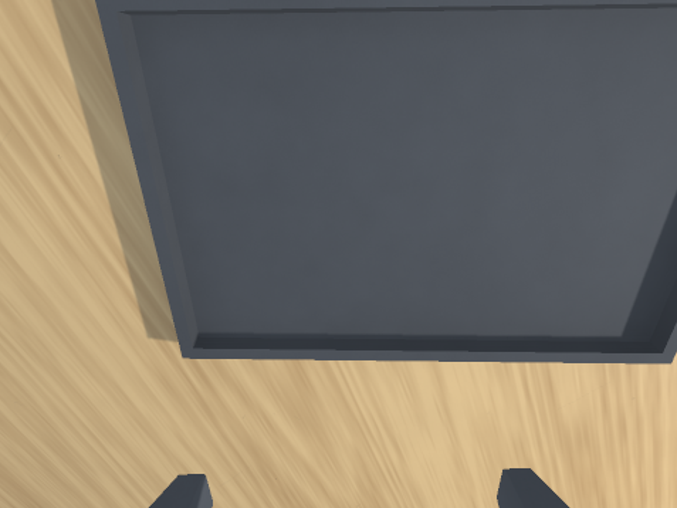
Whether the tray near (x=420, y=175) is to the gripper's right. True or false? True
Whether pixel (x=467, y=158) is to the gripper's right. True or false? True
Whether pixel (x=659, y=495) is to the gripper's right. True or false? True
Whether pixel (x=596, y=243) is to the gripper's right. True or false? True
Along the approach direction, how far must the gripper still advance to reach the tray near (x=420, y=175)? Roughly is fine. The tray near (x=420, y=175): 5 in.
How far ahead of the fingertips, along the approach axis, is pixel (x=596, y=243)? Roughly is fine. About 5 in.
